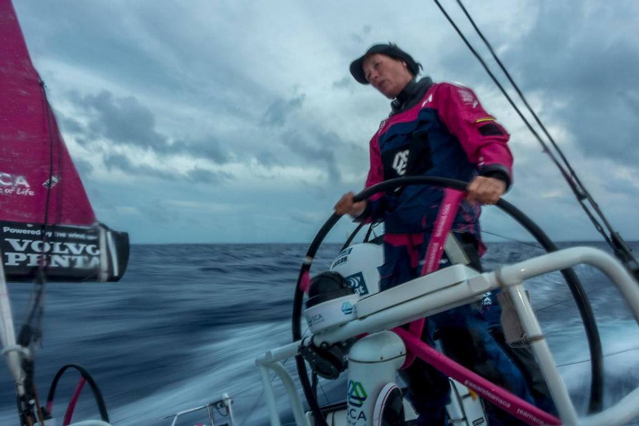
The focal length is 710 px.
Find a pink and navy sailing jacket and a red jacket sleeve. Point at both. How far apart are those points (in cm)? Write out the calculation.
Pink and navy sailing jacket: pixel (433, 152), depth ~ 278.4 cm
Red jacket sleeve: pixel (475, 129), depth ~ 255.5 cm
Gap in the image plane ~ 12.7 cm
Depth gap = 278.4 - 255.5 = 22.9 cm
Distance = sqrt(gap in the image plane**2 + depth gap**2) = sqrt(12.7**2 + 22.9**2) = 26.2 cm
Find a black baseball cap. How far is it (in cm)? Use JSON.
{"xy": [388, 52], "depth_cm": 295.0}
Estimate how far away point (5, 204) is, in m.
2.718
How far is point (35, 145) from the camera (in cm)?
289.2
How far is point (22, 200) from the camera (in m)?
2.770
